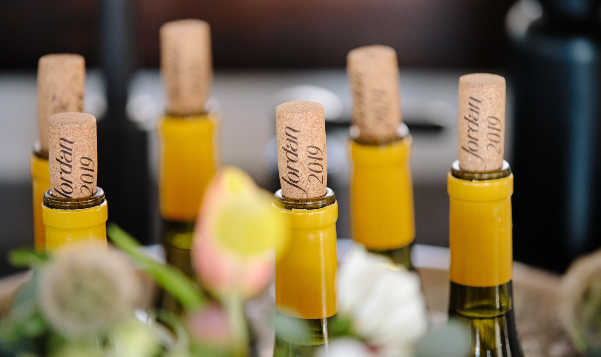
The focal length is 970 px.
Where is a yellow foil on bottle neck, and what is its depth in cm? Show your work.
Position in the image: (308, 264)
Opposite edges: (303, 317), (314, 209)
Size in pixels = √((314 - 303)² + (317 - 209)²) = 109 px
True size ≈ 5.2 cm
Distance = focal length · true size / size in pixels = 970 · 5.2 / 109 = 46.3 cm
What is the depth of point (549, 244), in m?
0.748
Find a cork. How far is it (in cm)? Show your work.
Position in the image: (59, 88)
Opposite edges: (42, 149), (68, 53)
Size in pixels = √((68 - 42)² + (149 - 53)²) = 99 px
True size ≈ 5.3 cm
Distance = focal length · true size / size in pixels = 970 · 5.3 / 99 = 51.9 cm
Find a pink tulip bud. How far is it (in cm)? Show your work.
Position in the image: (236, 235)
Opposite edges: (235, 293), (236, 168)
Size in pixels = √((236 - 235)² + (293 - 168)²) = 125 px
True size ≈ 4.9 cm
Distance = focal length · true size / size in pixels = 970 · 4.9 / 125 = 38.0 cm
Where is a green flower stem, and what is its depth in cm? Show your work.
Position in the image: (159, 270)
Opposite edges: (106, 228), (202, 305)
Size in pixels = √((202 - 106)² + (305 - 228)²) = 123 px
True size ≈ 4.9 cm
Distance = focal length · true size / size in pixels = 970 · 4.9 / 123 = 38.6 cm
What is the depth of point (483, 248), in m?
0.489
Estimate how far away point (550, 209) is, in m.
0.729
